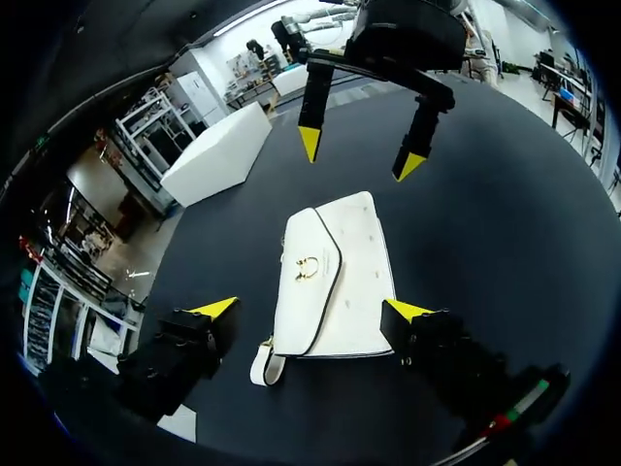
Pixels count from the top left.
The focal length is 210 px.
Is the distance from the camera to the surface at (337,145) greater than the distance to the surface at (291,201)? Reply YES or NO. -> YES
Between the surface at (226,195) and the surface at (270,298), which is further from where the shot was taken? Reply in plain English. -> Between the surface at (270,298) and the surface at (226,195), the greater distance from the camera belongs to the surface at (226,195).
Hey, which is nearer the camera, the surface at (177,285) or the surface at (209,234)? Reply in plain English. -> Of the surface at (177,285) and the surface at (209,234), the camera is closer to the surface at (177,285).
Give the depth of the surface at (139,264) relative to the camera. Use centimetres. Reply in plain English. -> In this image, the depth of the surface at (139,264) is roughly 247.9 cm.
